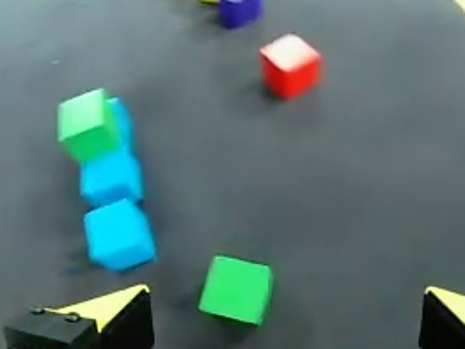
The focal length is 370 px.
Prompt: In terms of the image's left and right, which way does the blue cube at <119, 238> go to reach the red cube at <290, 61>?
Response: right

Prompt: Is the green cube at <238, 286> to the right of the blue cube at <119, 238> or to the left of it, in the image?
Response: right

Prompt: On screen, is the red cube at <290, 61> positioned down or up compared with the blue cube at <119, 238>?
Response: up

Prompt: Does the red cube at <290, 61> have a width above 3 inches?
Response: nope

Prompt: Looking from the green cube at <238, 286> in the image, is the red cube at <290, 61> up or down?
Response: up

